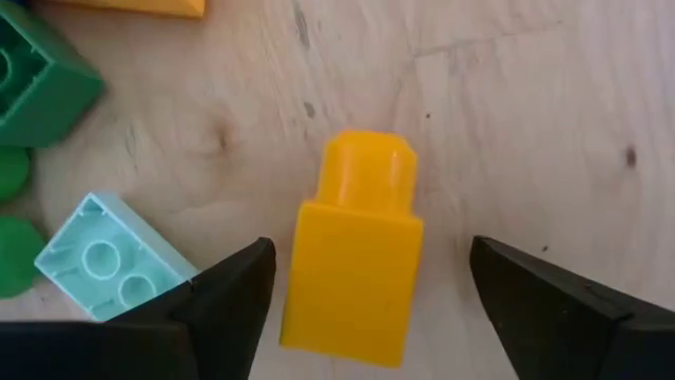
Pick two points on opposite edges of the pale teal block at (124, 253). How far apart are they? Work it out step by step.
Physical size: about 3.4 cm
Opposite edges: (79, 305), (149, 226)
Size in the image = sqrt((149 - 79)^2 + (305 - 226)^2) = 106 px
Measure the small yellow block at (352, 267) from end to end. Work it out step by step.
Physical size: about 5.6 cm
Opposite edges: (337, 356), (377, 132)
Size in the image = sqrt((377 - 337)^2 + (356 - 132)^2) = 228 px
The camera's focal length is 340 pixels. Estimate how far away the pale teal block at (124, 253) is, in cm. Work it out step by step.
Distance = focal length * physical size / size in the image = 340 * 3.4 / 106 = 10.9 cm
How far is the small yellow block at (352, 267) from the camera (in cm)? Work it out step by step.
Distance = focal length * physical size / size in the image = 340 * 5.6 / 228 = 8.4 cm
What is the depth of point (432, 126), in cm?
10.9
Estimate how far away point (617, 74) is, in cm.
10.3
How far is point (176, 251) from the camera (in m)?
0.119
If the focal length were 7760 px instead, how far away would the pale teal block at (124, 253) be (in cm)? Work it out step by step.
Distance = focal length * physical size / size in the image = 7760 * 3.4 / 106 = 248.9 cm
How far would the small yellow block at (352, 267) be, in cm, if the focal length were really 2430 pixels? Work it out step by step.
Distance = focal length * physical size / size in the image = 2430 * 5.6 / 228 = 59.7 cm
